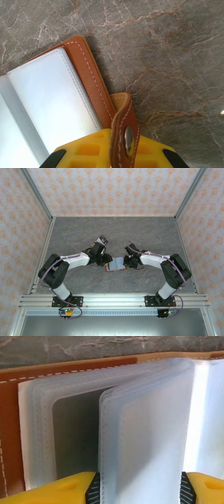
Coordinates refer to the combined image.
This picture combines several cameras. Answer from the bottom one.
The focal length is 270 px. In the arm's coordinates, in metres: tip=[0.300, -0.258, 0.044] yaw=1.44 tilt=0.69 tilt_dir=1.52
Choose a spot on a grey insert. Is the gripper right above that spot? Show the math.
Grey insert: at (73, 432)
Going straight down, the gripper lands at: (128, 473)
Error right in the image ≈ -0.015 m
Error up in the image ≈ 0.020 m
Image right, in the arm's axes = (cos(yaw), sin(yaw)) = (cos(1.44), sin(1.44)) = (0.130, 0.991)
Image up, in the arm's axes = (-sin(yaw), cos(yaw)) = (-0.991, 0.130)
Move = error right × image right + error up × image up = -0.015 × (0.130, 0.991) + 0.020 × (-0.991, 0.130) = (-0.022, -0.012) m
New position = tip + move = (0.300, -0.258) + (-0.022, -0.012) = (0.278, -0.270) m
Length of the move = √((-0.022)² + (-0.012)²) = 0.025 m
Lined up (within 0.02 m)? 0.025 ≥ 0.02, so no
